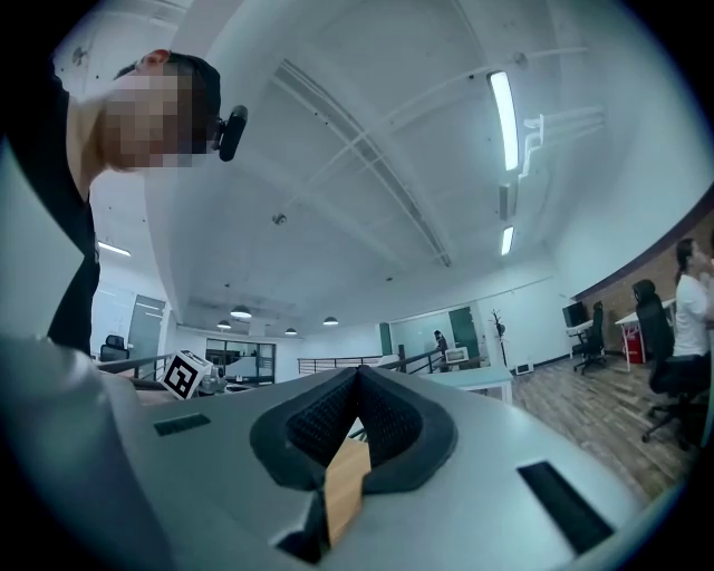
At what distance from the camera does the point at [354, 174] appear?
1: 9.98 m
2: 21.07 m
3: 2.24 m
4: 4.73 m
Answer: 3
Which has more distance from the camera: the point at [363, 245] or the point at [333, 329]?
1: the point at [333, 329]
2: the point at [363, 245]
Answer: 1
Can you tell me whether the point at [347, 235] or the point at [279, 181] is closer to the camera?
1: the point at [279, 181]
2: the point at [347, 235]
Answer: 1
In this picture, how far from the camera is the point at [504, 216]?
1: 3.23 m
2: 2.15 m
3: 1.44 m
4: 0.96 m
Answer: 2
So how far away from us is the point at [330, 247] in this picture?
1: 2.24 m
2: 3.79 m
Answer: 2
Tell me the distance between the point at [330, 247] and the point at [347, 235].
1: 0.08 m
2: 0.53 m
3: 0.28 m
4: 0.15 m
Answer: 2
